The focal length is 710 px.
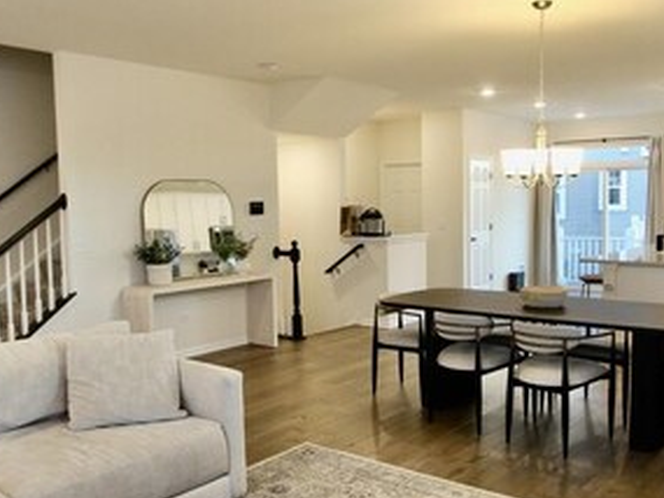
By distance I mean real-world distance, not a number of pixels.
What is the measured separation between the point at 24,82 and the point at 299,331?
3347mm

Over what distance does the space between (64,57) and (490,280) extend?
6008mm

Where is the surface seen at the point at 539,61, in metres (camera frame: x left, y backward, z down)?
(-1.73, -5.78, -1.55)

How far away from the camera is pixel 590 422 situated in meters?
4.24

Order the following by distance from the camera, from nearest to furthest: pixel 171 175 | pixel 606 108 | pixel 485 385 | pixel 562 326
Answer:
pixel 562 326
pixel 485 385
pixel 171 175
pixel 606 108

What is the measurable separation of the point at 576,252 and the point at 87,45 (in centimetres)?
754

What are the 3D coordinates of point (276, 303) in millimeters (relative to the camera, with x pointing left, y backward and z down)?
(531, -6969, 542)

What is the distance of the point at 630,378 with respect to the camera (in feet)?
12.5

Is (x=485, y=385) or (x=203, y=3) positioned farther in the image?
(x=485, y=385)

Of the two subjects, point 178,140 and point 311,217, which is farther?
point 311,217

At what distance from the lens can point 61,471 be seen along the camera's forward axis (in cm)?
265

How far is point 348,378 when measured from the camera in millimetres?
5515

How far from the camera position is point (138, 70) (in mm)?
5877

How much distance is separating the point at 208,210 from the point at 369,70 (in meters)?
1.90

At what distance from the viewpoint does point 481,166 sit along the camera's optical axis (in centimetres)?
909

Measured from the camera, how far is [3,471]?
2640mm

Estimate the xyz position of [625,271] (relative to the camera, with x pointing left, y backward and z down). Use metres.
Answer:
(-2.58, -6.02, 0.20)

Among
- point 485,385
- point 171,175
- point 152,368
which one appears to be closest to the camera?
point 152,368

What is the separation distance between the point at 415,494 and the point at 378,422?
1123 millimetres

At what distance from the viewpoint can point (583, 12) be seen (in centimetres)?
428

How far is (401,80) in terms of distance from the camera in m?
6.65

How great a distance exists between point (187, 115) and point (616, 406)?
4.19 m

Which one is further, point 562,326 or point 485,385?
point 485,385
